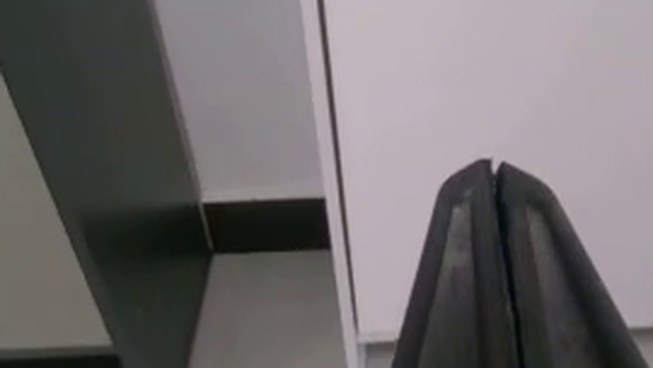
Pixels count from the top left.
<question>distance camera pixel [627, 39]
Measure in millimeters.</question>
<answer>Approx. 424 mm.</answer>
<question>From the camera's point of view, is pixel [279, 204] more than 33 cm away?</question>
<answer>Yes.</answer>
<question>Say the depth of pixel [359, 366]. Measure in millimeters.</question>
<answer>Approx. 587 mm.</answer>
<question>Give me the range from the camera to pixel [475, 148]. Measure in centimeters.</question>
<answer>Approx. 47.1 cm.</answer>
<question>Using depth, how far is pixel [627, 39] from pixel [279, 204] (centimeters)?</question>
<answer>Approx. 45.1 cm.</answer>
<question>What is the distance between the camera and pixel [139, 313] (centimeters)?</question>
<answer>Approx. 62.1 cm.</answer>
